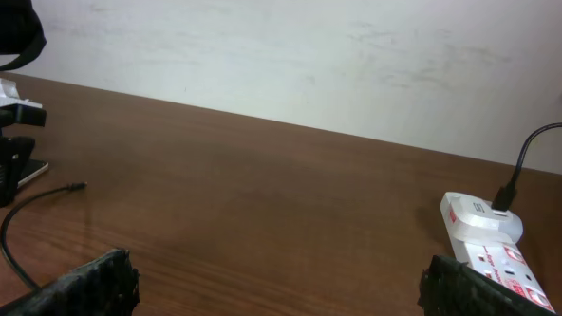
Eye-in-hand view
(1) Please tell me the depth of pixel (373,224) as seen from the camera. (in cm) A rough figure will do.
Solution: 39 cm.
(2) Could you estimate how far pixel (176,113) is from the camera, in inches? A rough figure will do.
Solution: 25 in.
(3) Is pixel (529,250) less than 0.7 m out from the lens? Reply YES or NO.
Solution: YES.
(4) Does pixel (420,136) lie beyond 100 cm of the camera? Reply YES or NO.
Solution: NO.
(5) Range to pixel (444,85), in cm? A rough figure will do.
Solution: 54 cm.
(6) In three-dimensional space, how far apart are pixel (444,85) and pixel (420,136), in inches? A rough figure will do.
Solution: 4 in.
